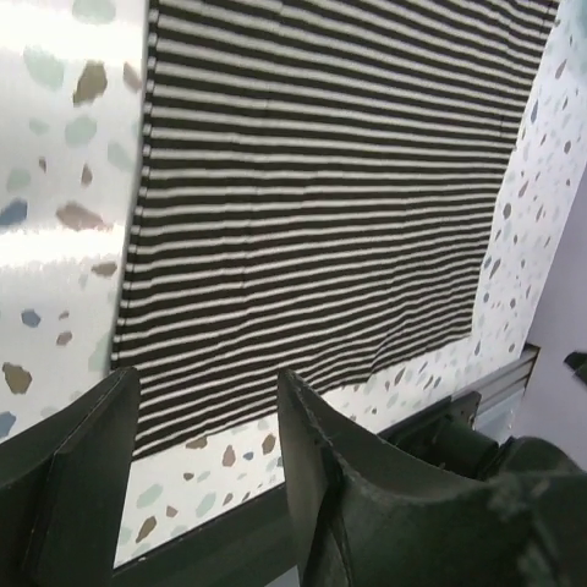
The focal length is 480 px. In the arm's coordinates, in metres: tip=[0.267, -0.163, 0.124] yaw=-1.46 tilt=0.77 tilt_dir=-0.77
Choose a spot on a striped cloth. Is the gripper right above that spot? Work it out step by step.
Striped cloth: pixel (329, 140)
Spot straight below the gripper: (76, 278)
Offset right in the picture ≈ 0.171 m
Offset up in the picture ≈ 0.057 m
Picture right, in the arm's axes = (cos(yaw), sin(yaw)) = (cos(-1.46), sin(-1.46)) = (0.111, -0.994)
Picture up, in the arm's axes = (-sin(yaw), cos(yaw)) = (0.994, 0.111)
Move = offset right · picture right + offset up · picture up = 0.171 · (0.111, -0.994) + 0.057 · (0.994, 0.111) = (0.076, -0.164) m
New position = tip + move = (0.267, -0.163) + (0.076, -0.164) = (0.343, -0.327) m
Length of the move = √(0.076² + (-0.164)²) = 0.181 m
Lined up (within 0.02 m)? 0.181 ≥ 0.02, so no
